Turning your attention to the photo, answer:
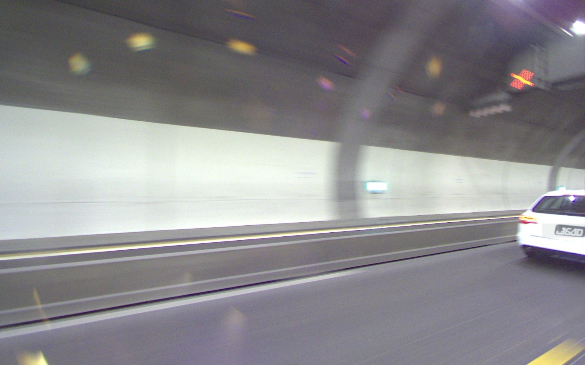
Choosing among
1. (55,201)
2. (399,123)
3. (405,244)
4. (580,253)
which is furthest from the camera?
(399,123)

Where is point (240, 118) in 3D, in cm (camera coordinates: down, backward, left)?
(-202, -950, 172)

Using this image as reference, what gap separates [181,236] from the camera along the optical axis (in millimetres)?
7469

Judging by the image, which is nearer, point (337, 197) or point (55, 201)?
point (55, 201)

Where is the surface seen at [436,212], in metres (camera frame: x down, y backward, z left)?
(1.33, -15.06, -7.13)

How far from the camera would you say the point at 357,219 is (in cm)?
1180

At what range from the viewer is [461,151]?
15993mm

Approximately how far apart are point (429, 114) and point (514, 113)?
20.4 ft

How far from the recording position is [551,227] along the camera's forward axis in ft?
14.8

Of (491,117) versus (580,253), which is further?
(491,117)

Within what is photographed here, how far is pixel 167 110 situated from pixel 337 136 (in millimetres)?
6171

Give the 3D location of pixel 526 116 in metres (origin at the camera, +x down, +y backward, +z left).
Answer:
(-3.65, -16.59, -12.82)

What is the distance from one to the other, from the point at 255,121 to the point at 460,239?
671 centimetres

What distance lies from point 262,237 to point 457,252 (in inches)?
184

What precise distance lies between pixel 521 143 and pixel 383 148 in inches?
452

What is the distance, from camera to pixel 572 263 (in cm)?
428

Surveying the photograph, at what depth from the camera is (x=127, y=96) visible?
7870 millimetres

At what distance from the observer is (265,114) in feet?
32.2

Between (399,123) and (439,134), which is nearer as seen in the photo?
(399,123)

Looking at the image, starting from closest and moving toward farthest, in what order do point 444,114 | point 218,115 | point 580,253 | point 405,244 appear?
point 580,253, point 405,244, point 218,115, point 444,114

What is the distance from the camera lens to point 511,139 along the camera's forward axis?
57.7 ft

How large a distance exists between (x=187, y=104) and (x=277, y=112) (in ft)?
9.42

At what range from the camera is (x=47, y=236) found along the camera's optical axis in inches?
281
